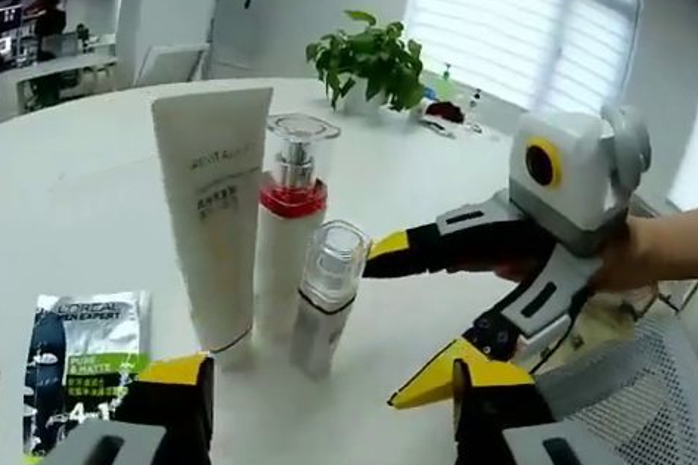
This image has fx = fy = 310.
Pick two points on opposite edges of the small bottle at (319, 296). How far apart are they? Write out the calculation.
True size ≈ 3.3 cm
Edge pixels: (298, 290), (352, 306)
Size in pixels = √((352 − 298)² + (306 − 290)²) = 56 px
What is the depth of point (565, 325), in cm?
11.8
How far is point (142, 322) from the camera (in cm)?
21.3
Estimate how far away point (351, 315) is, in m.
0.278
